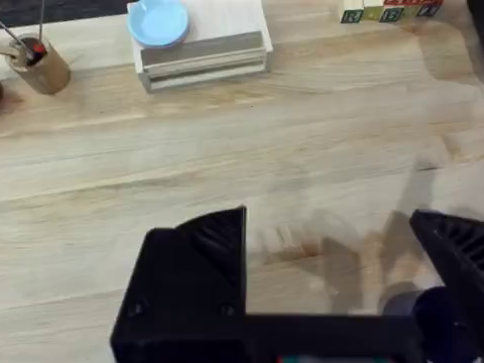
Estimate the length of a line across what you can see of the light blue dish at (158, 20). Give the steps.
Actual span ≈ 8.1 cm
Opposite edges: (127, 24), (189, 24)
Apparent span = 189 - 127 = 62 px
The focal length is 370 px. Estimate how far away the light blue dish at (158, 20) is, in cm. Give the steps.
Depth = focal length * actual span / apparent span = 370 * 8.1 / 62 = 48.3 cm
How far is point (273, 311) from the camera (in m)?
0.46
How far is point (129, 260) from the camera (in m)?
0.47
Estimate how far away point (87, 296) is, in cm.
45.6
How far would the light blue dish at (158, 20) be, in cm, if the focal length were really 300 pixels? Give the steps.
Depth = focal length * actual span / apparent span = 300 * 8.1 / 62 = 39.2 cm
